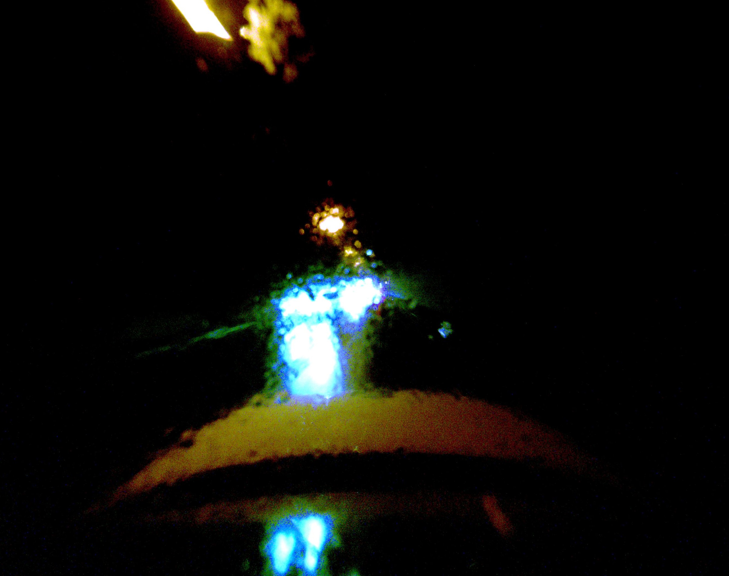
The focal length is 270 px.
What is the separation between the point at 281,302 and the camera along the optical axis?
19415mm

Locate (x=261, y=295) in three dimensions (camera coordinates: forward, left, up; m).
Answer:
(16.50, 6.50, -0.53)

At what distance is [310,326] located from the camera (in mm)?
15082

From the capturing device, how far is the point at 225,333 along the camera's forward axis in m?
9.36

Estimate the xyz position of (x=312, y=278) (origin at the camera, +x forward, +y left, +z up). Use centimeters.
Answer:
(1533, 319, 47)

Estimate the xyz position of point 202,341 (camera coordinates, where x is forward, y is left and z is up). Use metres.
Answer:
(8.23, 5.03, -1.63)

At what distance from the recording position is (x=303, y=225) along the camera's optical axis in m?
14.9

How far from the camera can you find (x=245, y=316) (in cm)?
1388

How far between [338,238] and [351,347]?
42.3ft

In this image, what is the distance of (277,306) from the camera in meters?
19.0

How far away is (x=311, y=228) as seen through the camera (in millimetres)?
15492

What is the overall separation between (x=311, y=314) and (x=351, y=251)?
35.3 feet

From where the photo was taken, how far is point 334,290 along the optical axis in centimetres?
1540

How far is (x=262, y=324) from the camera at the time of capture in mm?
12431
